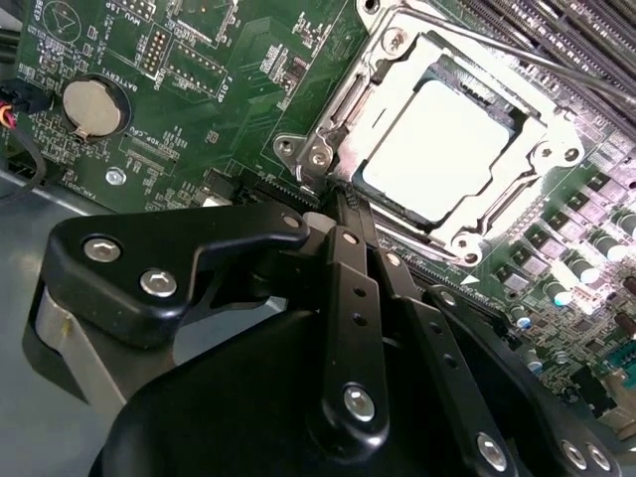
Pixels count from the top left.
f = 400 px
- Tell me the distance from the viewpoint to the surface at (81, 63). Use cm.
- 13.8cm
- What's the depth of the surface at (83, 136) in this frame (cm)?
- 14.3cm
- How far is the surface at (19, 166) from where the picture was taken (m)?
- 0.147m
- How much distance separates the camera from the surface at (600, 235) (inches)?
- 6.7in
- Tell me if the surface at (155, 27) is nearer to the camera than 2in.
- no
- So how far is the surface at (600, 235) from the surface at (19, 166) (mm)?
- 238mm
